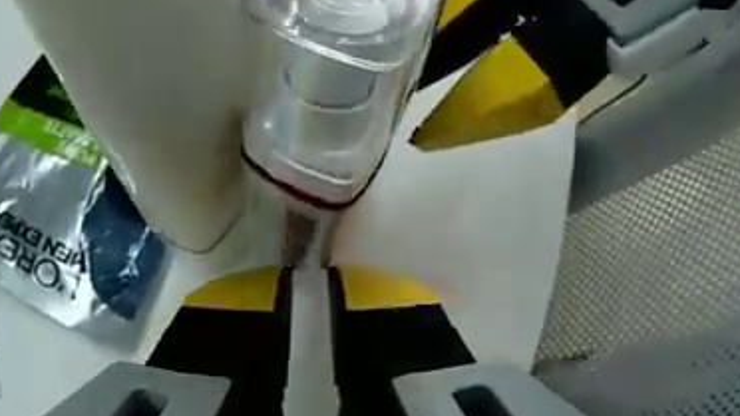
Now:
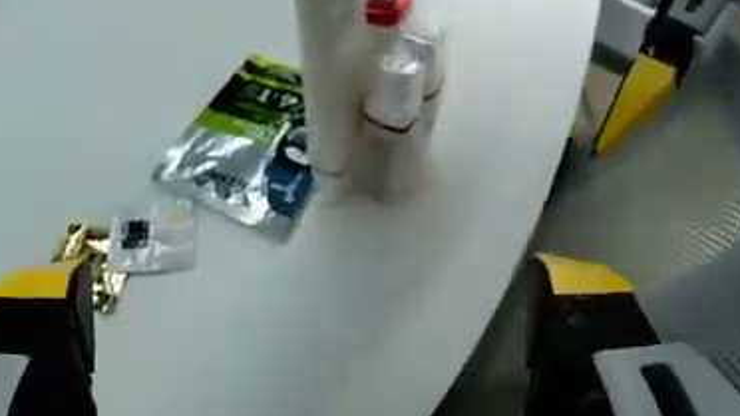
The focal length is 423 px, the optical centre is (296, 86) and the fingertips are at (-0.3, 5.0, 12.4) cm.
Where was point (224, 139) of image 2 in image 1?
[29, 157]
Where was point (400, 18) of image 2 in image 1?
out of view
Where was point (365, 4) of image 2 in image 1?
out of view
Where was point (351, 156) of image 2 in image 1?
[223, 220]
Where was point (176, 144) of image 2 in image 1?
out of view
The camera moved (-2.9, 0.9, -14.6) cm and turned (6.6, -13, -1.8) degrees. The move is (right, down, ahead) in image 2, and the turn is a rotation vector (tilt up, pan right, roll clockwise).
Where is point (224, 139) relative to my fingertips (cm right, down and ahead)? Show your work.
Same point in image 1: (29, 157)
Lens distortion: too large to triangulate
Estimated depth ~ 33.1 cm
Right of the camera = (x - centre x) * depth / focal length = (224 - 296) * 33.1 / 423 = -5.6 cm
Down from the camera = (y - centre y) * depth / focal length = (139 - 86) * 33.1 / 423 = 4.1 cm
From the fingertips = (right, down, depth) - fingertips = (-5.6, 4.1, 33.1) - (-0.3, 5.0, 12.4) = (-5.3, -0.9, 20.7) cm
Between the fingers? no
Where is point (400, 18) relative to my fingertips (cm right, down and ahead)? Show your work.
Same point in image 1: out of view, so can't triangulate
Estimated depth ~ 23.3 cm
Right of the camera ~ 5.9 cm
Down from the camera ~ -3.8 cm
From the fingertips = (right, down, depth) - fingertips = (5.9, -3.8, 23.3) - (-0.3, 5.0, 12.4) = (6.2, -8.8, 10.9) cm
Between the fingers? no
